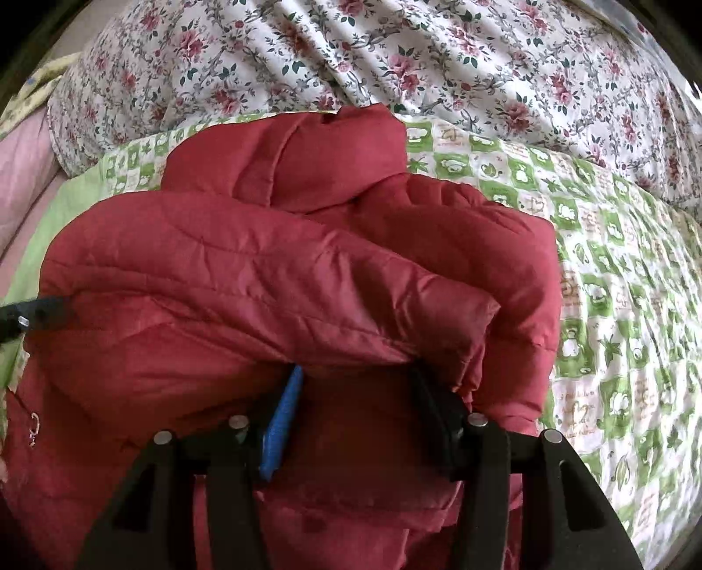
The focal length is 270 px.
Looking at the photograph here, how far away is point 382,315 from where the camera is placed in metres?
0.104

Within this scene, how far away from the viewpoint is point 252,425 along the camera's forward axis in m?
0.072

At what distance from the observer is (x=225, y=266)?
0.358 ft

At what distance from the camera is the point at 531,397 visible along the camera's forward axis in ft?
0.304

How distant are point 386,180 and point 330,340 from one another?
15.4 cm

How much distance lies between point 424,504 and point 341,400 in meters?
0.053

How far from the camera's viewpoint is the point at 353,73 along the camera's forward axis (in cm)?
23.0

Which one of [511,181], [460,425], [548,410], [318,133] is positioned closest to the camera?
[460,425]

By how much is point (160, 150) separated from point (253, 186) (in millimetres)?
257

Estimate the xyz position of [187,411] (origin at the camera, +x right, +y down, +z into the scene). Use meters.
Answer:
(-0.076, 0.050, 0.096)

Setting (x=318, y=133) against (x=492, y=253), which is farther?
(x=318, y=133)

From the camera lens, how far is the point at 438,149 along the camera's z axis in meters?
0.242

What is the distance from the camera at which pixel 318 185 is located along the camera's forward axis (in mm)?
194

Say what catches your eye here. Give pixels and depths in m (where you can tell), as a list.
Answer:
- jacket (504, 246): 0.105 m
- small metal zip ring (36, 419)
- quilt (614, 307)
- sleeve (307, 298): 0.106 m

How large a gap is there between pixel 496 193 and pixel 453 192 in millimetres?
68

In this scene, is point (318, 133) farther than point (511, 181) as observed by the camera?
No

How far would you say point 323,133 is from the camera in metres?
0.195

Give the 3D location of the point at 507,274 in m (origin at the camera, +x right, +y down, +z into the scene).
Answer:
(0.065, -0.011, 0.103)
